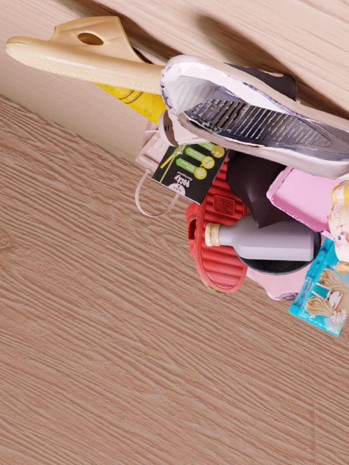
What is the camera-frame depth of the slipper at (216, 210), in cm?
96.5
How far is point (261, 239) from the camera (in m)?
0.867
